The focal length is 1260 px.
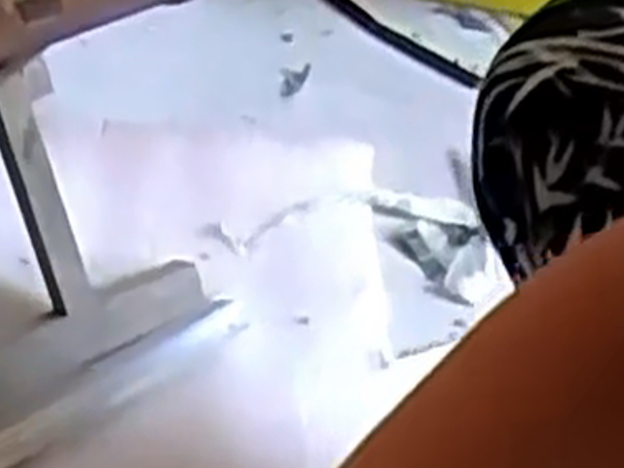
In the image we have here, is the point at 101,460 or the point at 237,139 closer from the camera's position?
the point at 101,460

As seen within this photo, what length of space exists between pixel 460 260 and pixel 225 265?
15.4cm

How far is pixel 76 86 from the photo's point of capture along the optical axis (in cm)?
86.0

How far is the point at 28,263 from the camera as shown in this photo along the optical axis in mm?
793

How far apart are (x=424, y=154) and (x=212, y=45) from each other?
0.582 feet

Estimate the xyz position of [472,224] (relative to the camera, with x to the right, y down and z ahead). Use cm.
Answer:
(10.7, -0.6, 86.8)

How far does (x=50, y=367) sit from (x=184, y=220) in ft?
0.493

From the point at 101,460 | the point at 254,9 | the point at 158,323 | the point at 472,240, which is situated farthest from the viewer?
the point at 254,9

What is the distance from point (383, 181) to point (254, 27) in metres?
0.173

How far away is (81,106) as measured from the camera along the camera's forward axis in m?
0.854

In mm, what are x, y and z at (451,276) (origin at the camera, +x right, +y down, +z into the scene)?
(89, 28, 832)

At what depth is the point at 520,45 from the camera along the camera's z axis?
49.3 cm

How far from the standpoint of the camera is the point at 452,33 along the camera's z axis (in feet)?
3.261

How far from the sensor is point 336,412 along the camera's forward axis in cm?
75.0

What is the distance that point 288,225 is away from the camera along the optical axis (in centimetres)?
83.6

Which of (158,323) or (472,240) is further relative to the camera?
(472,240)

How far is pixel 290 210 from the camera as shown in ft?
2.769

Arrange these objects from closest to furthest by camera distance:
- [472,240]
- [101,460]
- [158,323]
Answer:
[101,460] → [158,323] → [472,240]

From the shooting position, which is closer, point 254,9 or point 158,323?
point 158,323

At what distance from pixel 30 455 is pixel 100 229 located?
16.8 centimetres

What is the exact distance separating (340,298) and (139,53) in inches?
9.41

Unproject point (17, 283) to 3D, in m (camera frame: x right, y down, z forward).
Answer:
(-0.186, 0.031, 0.788)

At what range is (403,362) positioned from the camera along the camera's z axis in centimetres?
78.4
